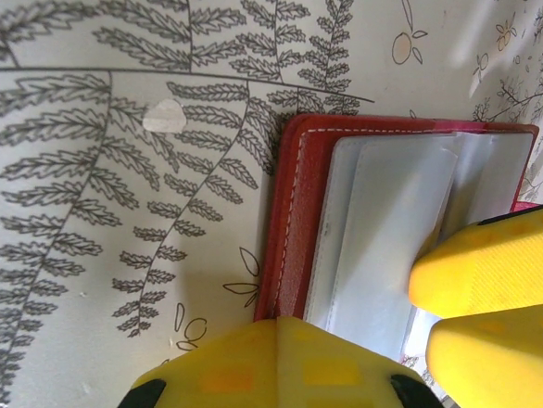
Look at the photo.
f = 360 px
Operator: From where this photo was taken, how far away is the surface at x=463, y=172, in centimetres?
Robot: 13.5 cm
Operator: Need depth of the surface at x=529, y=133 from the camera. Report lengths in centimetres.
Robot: 16.7 cm
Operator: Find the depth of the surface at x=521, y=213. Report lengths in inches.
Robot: 5.2 in
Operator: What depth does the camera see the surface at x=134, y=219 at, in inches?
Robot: 2.5 in
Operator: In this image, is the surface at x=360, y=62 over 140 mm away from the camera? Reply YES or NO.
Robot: NO
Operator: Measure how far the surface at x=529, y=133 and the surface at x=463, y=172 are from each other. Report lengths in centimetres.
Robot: 6.2 cm
